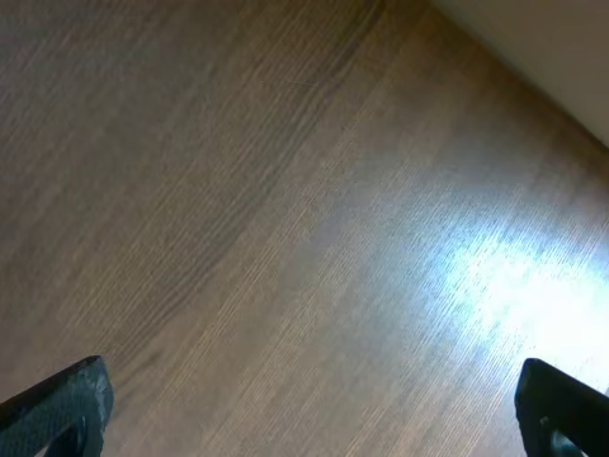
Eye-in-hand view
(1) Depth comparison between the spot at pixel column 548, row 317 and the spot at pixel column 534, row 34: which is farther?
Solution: spot at pixel column 548, row 317
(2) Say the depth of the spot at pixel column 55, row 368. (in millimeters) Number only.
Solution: 324
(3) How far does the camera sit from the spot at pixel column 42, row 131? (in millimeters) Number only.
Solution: 316
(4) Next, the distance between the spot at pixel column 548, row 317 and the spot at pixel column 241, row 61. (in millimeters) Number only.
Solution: 360
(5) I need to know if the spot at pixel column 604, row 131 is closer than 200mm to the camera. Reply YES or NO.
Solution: NO
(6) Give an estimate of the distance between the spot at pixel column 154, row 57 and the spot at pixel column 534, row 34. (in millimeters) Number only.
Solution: 304
